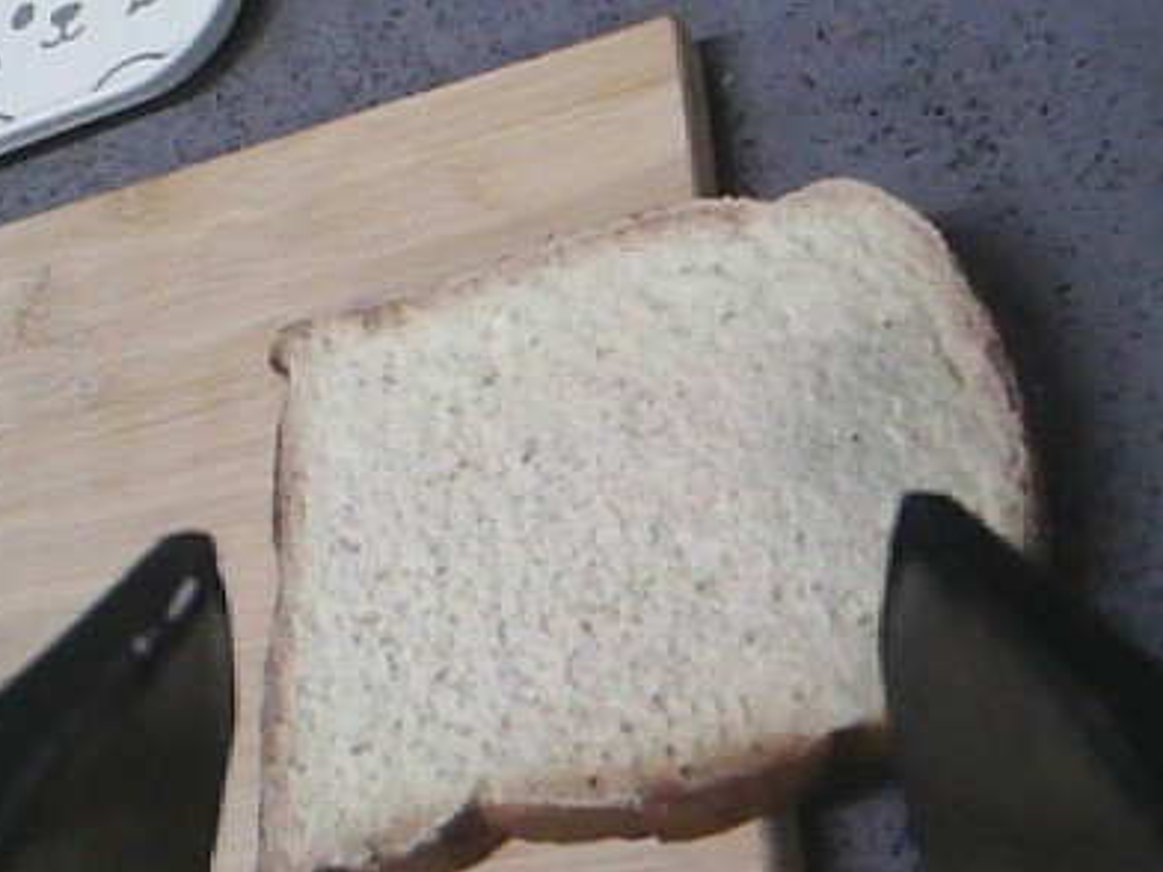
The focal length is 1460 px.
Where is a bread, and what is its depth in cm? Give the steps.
Position in the image: (591, 481)
Opposite edges: (278, 613), (1024, 444)
Size in pixels = sqrt((1024 - 278)^2 + (613 - 444)^2) = 765 px
Real size: about 13.5 cm
Distance from the camera = focal length * real size / size in pixels = 1460 * 13.5 / 765 = 25.8 cm
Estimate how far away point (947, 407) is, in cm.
23.6
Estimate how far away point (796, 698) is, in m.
0.223
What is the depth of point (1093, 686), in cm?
8.3
